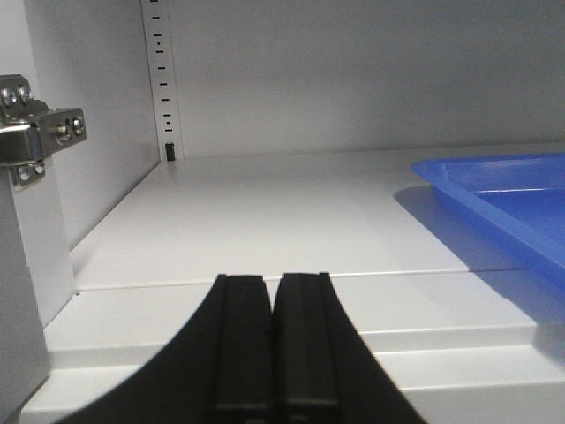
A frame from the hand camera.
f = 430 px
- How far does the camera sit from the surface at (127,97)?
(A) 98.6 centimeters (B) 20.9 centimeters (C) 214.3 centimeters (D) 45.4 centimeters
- (D) 45.4 centimeters
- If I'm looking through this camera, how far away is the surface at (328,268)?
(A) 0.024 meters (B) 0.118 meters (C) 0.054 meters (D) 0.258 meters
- (D) 0.258 meters
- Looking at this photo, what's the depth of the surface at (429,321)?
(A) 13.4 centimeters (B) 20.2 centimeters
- (B) 20.2 centimeters
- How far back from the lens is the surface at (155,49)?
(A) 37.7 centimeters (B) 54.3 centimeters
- (B) 54.3 centimeters
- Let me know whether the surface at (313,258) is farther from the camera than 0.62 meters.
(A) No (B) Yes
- (A) No
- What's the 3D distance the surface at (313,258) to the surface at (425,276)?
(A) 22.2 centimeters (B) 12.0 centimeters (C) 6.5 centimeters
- (C) 6.5 centimeters
